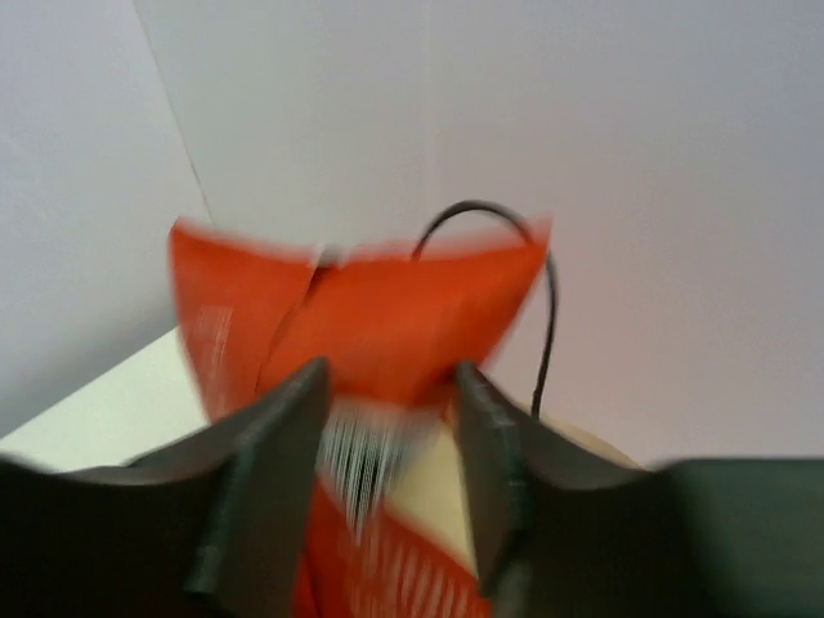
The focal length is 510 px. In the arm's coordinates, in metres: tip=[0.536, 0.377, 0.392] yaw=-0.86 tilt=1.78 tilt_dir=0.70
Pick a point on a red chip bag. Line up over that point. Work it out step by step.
Red chip bag: at (393, 318)
Going straight down, the gripper lands at: (392, 384)
Error right in the picture: about 0.001 m
Error up in the picture: about 0.014 m
Picture right, in the arm's axes = (cos(yaw), sin(yaw)) = (cos(-0.86), sin(-0.86)) = (0.652, -0.758)
Picture up, in the arm's axes = (-sin(yaw), cos(yaw)) = (0.758, 0.652)
Move = error right * picture right + error up * picture up = 0.001 * (0.652, -0.758) + 0.014 * (0.758, 0.652) = (0.011, 0.008) m
Target = tip + move = (0.536, 0.377) + (0.011, 0.008) = (0.547, 0.385) m
Length of the move = sqrt(0.011^2 + 0.008^2) = 0.014 m
Lined up before moving (within 0.02 m)? 0.014 < 0.02, so yes
